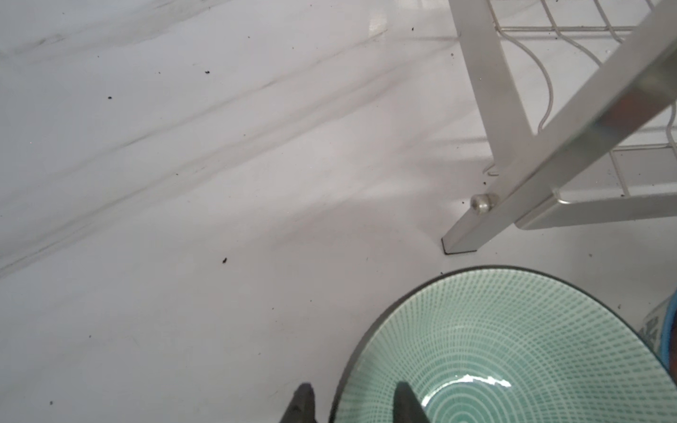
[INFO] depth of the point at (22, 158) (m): 0.20
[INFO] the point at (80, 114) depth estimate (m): 0.21
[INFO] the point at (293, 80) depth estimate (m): 0.23
